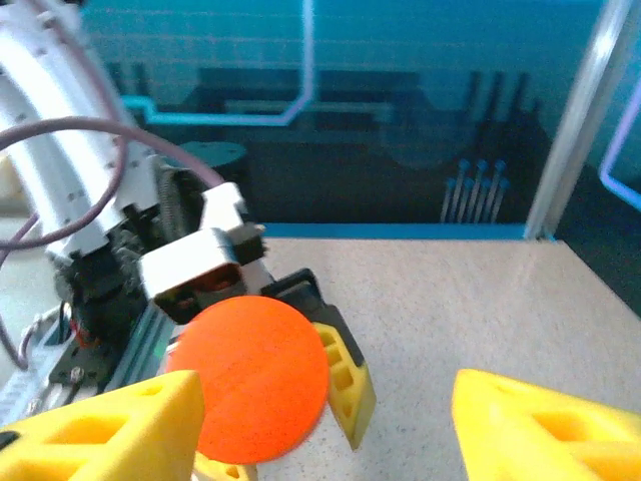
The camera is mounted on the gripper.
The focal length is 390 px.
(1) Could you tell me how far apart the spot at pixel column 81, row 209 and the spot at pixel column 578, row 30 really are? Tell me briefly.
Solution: Somewhere around 791 millimetres.
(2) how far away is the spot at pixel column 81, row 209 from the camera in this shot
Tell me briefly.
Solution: Approximately 432 millimetres.
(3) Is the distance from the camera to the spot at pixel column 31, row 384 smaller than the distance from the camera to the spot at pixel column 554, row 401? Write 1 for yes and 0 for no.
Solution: 0
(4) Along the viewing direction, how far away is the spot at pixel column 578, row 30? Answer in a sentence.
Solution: It's roughly 644 millimetres from the lens.
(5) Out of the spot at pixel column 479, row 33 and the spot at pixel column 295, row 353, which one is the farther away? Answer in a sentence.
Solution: It would be the spot at pixel column 479, row 33.
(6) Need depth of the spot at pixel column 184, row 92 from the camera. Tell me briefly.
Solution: Approximately 673 millimetres.
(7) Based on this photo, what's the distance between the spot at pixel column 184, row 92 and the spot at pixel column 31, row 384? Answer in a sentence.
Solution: The distance is about 490 millimetres.
